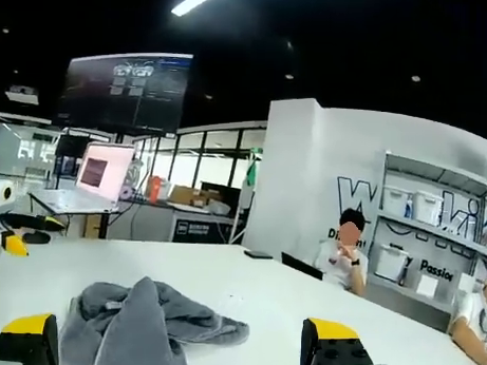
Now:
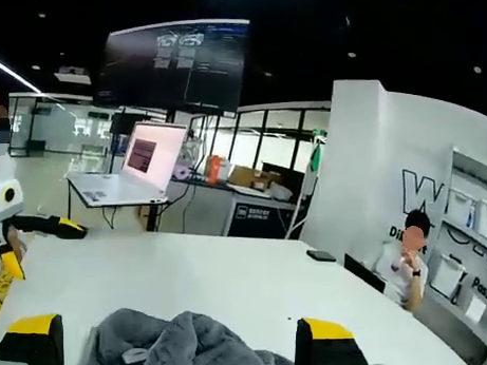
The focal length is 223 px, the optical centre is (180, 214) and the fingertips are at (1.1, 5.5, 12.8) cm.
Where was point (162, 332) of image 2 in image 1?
[130, 291]
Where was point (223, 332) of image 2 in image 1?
[176, 292]
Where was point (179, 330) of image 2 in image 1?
[143, 288]
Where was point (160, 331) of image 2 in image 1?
[128, 291]
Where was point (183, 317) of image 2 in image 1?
[145, 280]
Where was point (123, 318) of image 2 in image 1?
[98, 286]
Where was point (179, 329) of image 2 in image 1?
[143, 288]
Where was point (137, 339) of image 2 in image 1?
[112, 297]
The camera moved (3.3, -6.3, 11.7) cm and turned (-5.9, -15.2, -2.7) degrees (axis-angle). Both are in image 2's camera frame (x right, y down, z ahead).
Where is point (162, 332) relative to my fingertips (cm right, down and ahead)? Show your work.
In image 1: (130, 291)
Lens distortion: too large to triangulate
Depth ≈ 26.1 cm
Right of the camera ≈ -2.3 cm
Down from the camera ≈ 15.5 cm
Offset = (right, down, depth) - fingertips = (-2.3, 15.5, 26.1) - (1.1, 5.5, 12.8) = (-3.4, 10.0, 13.3) cm
Between the fingers? no
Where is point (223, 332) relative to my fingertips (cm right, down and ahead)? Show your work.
In image 1: (176, 292)
Lens distortion: too large to triangulate
Depth ≈ 28.4 cm
Right of the camera ≈ 6.2 cm
Down from the camera ≈ 17.1 cm
Offset = (right, down, depth) - fingertips = (6.2, 17.1, 28.4) - (1.1, 5.5, 12.8) = (5.1, 11.6, 15.6) cm
Between the fingers? no
